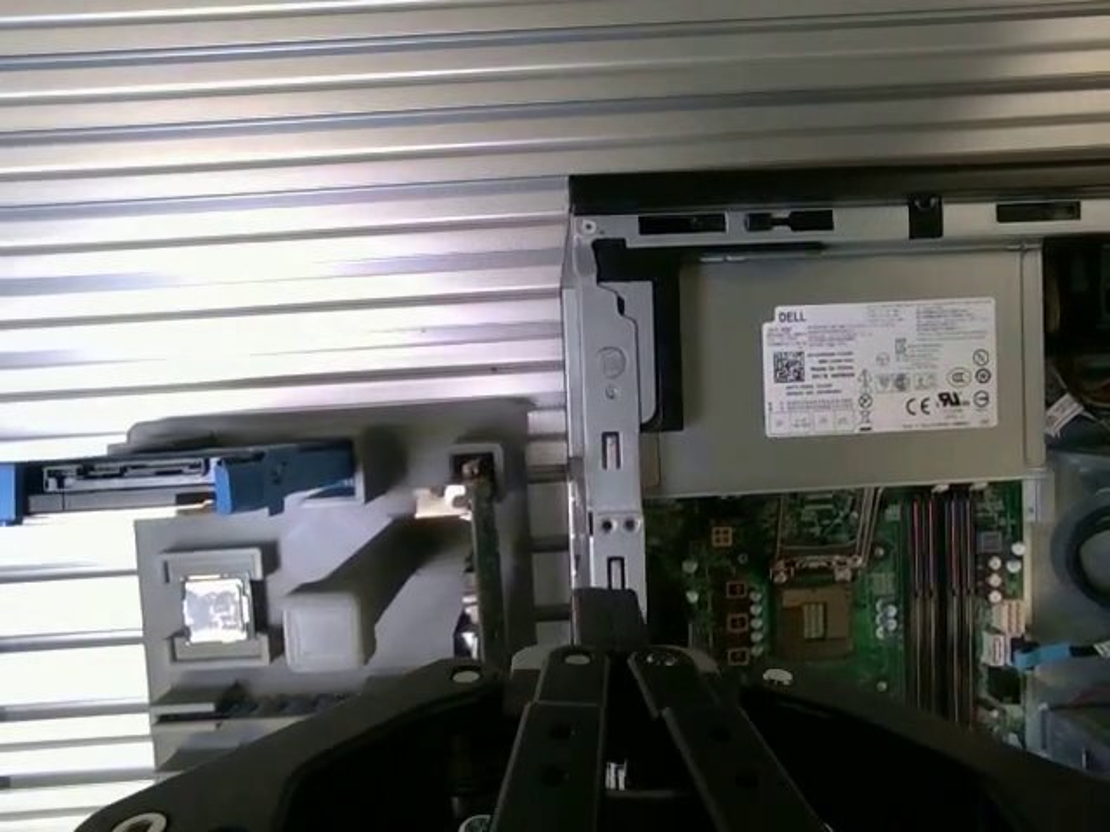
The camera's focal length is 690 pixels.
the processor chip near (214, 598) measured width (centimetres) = 4
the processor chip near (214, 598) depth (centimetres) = 36
